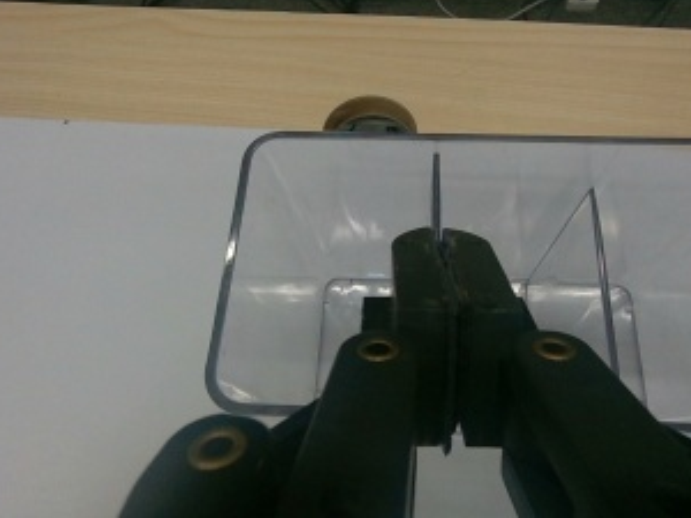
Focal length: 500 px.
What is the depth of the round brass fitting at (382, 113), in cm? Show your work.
Physical size ≈ 4.3 cm
Edges: (330, 113), (411, 113)
Size in pixels = 411 − 330 = 81 px
Depth = focal length × physical size ÷ size in pixels = 500 × 4.3 ÷ 81 = 26.5 cm
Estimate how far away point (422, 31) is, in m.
0.286
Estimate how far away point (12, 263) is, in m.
0.214
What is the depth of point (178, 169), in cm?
23.0
